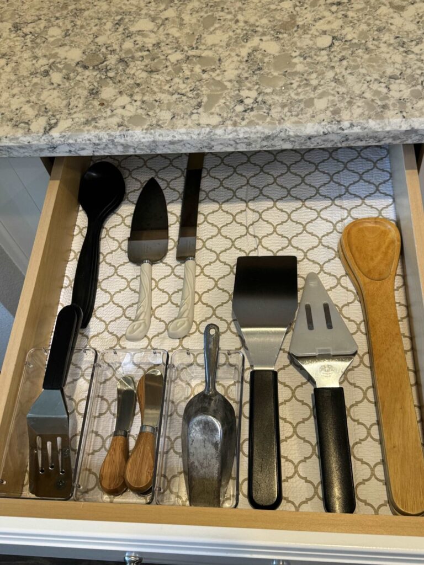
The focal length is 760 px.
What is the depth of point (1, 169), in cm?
104.0
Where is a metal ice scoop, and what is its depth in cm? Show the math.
Position in the image: (208, 436)
Endpoints: (205, 505), (212, 324)
Apparent size = √((212 − 205)² + (505 − 324)²) = 181 px
Real size ≈ 19.5 cm
Depth = focal length × real size ÷ apparent size = 760 × 19.5 ÷ 181 = 81.9 cm
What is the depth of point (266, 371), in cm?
85.0
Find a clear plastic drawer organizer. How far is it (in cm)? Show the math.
Position in the image: (108, 418)
Endpoints: (92, 500), (130, 349)
Apparent size = √((130 − 92)² + (500 − 349)²) = 156 px
Real size ≈ 18.2 cm
Depth = focal length × real size ÷ apparent size = 760 × 18.2 ÷ 156 = 88.7 cm
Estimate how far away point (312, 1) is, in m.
0.946
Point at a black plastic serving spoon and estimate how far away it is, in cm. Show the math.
Position in the image: (96, 211)
Endpoints: (80, 326), (106, 161)
Apparent size = √((106 − 80)² + (326 − 161)²) = 167 px
Real size ≈ 22.7 cm
Depth = focal length × real size ÷ apparent size = 760 × 22.7 ÷ 167 = 103.3 cm
